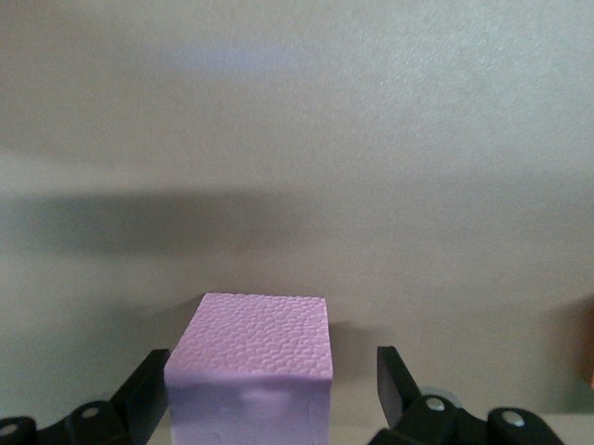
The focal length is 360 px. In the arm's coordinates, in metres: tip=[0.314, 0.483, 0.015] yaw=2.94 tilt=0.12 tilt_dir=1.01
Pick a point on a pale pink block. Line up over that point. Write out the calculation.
Pale pink block: pixel (255, 348)
Where the gripper would land: (275, 354)
Gap right in the picture ~ -0.006 m
Gap up in the picture ~ 0.017 m
Picture right, in the arm's axes = (cos(yaw), sin(yaw)) = (cos(2.94), sin(2.94)) = (-0.980, 0.200)
Picture up, in the arm's axes = (-sin(yaw), cos(yaw)) = (-0.200, -0.980)
Move = gap right * picture right + gap up * picture up = -0.006 * (-0.980, 0.200) + 0.017 * (-0.200, -0.980) = (0.002, -0.018) m
Goal = tip + move = (0.314, 0.483) + (0.002, -0.018) = (0.316, 0.465) m
Length of the move = sqrt(0.002**2 + (-0.018)**2) = 0.018 m
Already lined up (within 0.02 m)? 0.018 < 0.02, so yes
